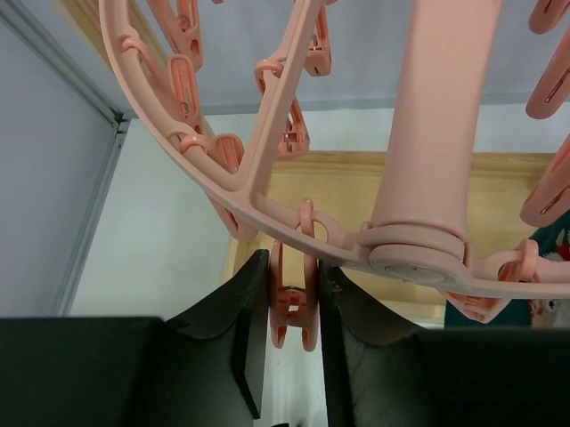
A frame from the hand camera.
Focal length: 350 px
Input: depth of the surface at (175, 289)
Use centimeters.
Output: 54.4
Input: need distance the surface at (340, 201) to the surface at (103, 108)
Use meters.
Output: 0.527
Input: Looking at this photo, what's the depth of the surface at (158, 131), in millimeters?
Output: 117
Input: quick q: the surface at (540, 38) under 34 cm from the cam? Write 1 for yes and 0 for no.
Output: 0
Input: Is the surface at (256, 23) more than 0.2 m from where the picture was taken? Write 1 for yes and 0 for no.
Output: 1
